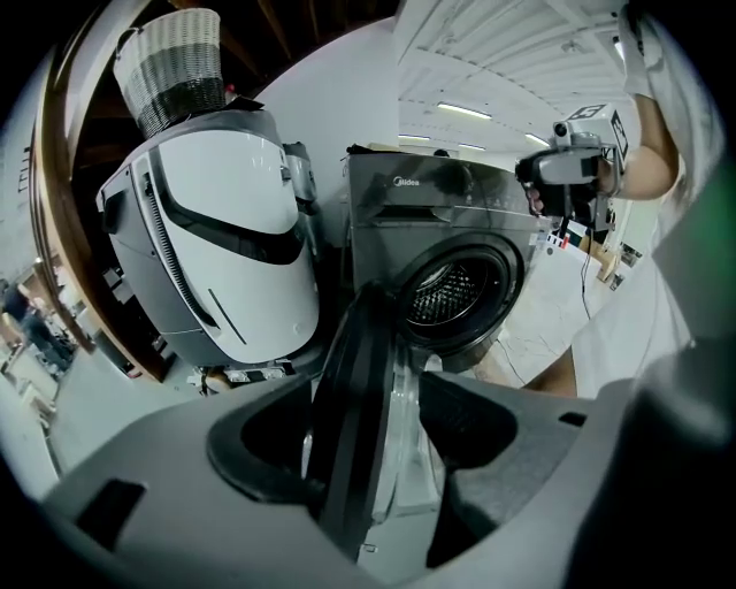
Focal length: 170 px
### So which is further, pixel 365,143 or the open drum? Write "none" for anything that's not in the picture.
Farther: pixel 365,143

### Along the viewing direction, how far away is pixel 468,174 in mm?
Estimated at 275 millimetres.

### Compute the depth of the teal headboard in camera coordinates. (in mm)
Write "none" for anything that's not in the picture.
none

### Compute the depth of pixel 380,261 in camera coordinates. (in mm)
Looks like 380 millimetres.

